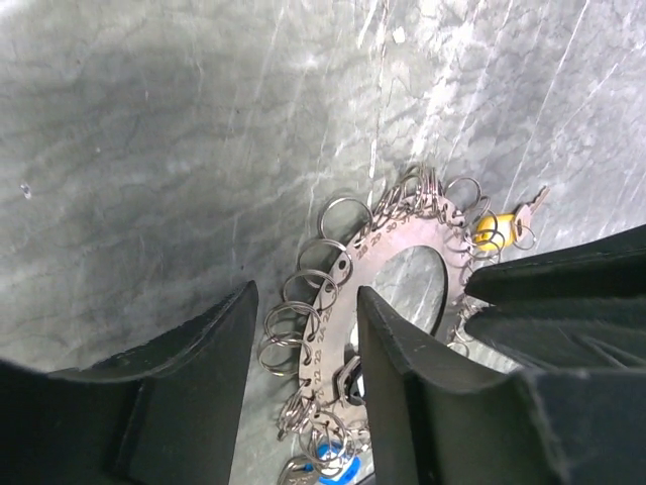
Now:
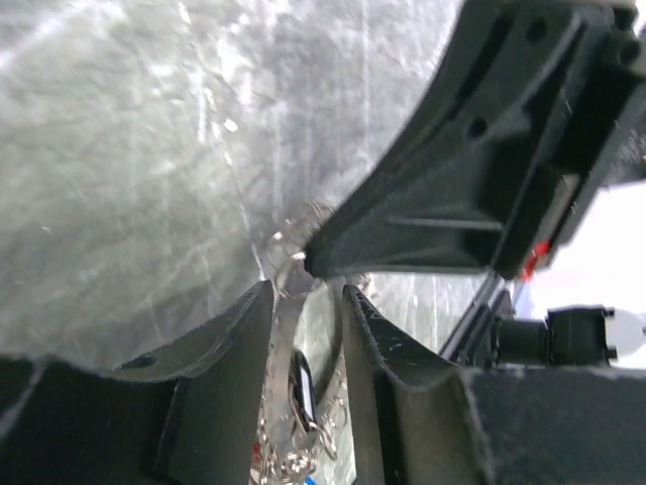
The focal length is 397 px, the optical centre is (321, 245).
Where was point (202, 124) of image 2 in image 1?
[367, 22]
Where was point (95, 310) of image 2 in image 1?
[173, 211]
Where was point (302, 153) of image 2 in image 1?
[465, 100]
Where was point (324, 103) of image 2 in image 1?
[515, 46]
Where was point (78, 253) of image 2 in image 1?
[174, 136]
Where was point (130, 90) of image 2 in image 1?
out of view
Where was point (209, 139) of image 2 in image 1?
[368, 45]
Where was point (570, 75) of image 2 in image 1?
out of view
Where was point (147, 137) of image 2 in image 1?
[299, 16]
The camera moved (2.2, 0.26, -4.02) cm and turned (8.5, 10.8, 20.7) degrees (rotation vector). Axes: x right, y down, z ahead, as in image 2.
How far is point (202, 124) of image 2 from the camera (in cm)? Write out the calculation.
Match in image 1: (367, 22)
Lens distortion: small
Corrected for the turn = (367, 22) rotated by (-8.5, -10.8, -20.7) degrees = (226, 102)
Parallax in x = 226 - 202 = 24 px
Pixels from centre = 226 - 321 = -95 px
Depth = (focal length × move right - pixels from centre × move ahead) / parallax = (397 × 2.2 - (-95) × (-4.02)) / 24 = (873.4 - 381.9) / 24 = 491.5 / 24 = 20.5 cm
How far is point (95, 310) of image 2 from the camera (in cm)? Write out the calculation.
Match in image 1: (173, 211)
Lens distortion: small
Corrected for the turn = (173, 211) rotated by (-8.5, -10.8, -20.7) degrees = (88, 343)
Parallax in y = 343 - 310 = 33 px
Pixels from centre = 343 - 245 = 98 px
Depth = (focal length × move down - pixels from centre × move ahead) / parallax = (397 × 0.26 - 98 × (-4.02)) / 33 = (103.22 - (-393.96)) / 33 = 497.18 / 33 = 15.1 cm
